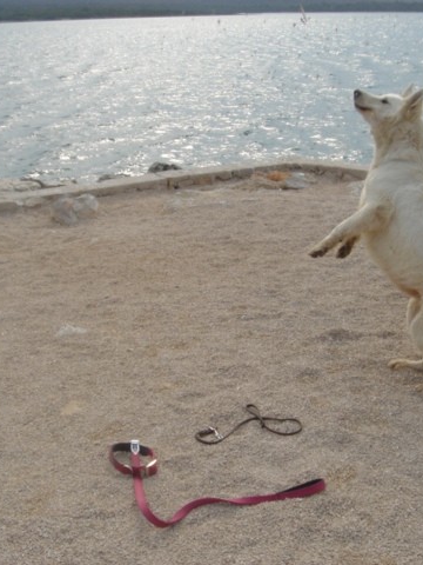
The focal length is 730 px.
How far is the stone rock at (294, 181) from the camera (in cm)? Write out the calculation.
Opposite edges: (282, 182), (310, 182)
Actual size ~ 37.9 cm
Size in pixels = 310 - 282 = 28 px
Depth = focal length * actual size / size in pixels = 730 * 37.9 / 28 = 988.1 cm
